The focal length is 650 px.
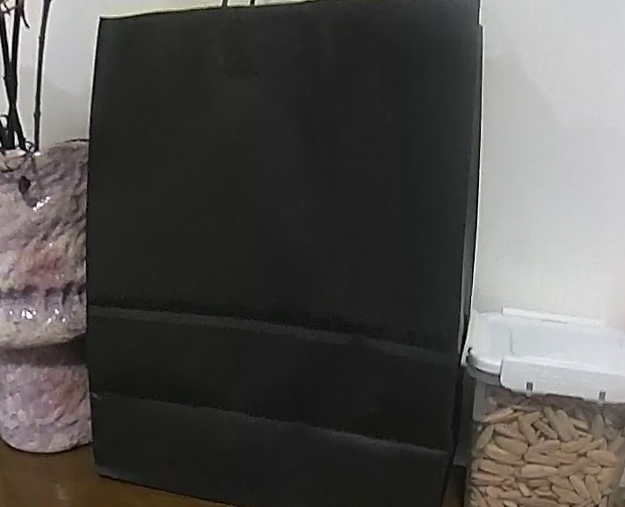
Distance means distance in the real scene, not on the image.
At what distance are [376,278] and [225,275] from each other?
0.10m

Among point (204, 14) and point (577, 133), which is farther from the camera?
point (577, 133)

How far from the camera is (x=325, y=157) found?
1.233 ft

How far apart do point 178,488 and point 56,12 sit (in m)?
0.42

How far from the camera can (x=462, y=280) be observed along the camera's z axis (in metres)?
0.35

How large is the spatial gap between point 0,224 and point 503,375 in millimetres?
353

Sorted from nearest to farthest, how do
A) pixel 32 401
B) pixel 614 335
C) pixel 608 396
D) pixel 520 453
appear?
pixel 608 396 → pixel 520 453 → pixel 614 335 → pixel 32 401

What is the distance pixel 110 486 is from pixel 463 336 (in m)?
0.27

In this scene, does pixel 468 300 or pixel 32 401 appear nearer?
pixel 468 300

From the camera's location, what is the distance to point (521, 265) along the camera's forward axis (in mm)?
459

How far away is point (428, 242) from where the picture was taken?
35.7 cm

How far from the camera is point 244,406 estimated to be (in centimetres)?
41.2

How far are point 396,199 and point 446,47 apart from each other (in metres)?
0.09

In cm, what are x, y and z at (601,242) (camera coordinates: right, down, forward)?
(20.5, -1.5, 43.8)

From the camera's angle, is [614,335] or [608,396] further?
[614,335]

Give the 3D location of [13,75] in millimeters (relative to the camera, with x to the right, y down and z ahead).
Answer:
(-201, -132, 406)

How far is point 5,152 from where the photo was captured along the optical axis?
1.406 ft

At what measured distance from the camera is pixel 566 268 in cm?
44.9

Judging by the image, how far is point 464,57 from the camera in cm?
33.1

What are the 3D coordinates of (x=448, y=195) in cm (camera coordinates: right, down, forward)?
(7.2, -3.3, 34.7)

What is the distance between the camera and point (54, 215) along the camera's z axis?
17.66 inches

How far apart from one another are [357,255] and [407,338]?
56 millimetres

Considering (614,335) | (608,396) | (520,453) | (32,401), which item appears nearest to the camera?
(608,396)
